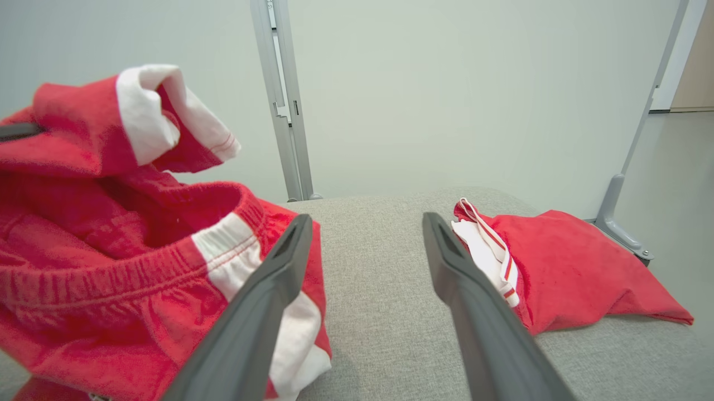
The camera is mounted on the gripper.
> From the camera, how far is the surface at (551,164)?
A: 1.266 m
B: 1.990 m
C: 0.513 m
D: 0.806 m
D: 0.806 m
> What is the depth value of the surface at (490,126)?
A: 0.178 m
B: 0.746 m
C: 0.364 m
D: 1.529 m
B: 0.746 m
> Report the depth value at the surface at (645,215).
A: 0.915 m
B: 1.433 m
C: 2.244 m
A: 0.915 m
